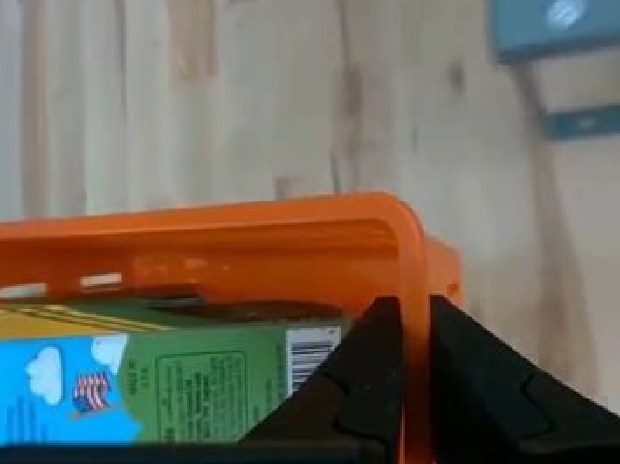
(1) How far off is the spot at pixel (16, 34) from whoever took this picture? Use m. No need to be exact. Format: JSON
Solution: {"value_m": 0.53}
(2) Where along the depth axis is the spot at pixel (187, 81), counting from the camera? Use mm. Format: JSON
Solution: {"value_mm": 425}
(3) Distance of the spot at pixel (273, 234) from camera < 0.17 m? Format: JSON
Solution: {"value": true}
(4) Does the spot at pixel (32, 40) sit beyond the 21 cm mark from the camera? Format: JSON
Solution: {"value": true}
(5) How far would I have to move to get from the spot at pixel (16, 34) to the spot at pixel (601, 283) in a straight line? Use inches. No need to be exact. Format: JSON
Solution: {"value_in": 20}
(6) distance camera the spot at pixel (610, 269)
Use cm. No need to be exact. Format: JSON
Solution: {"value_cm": 27}
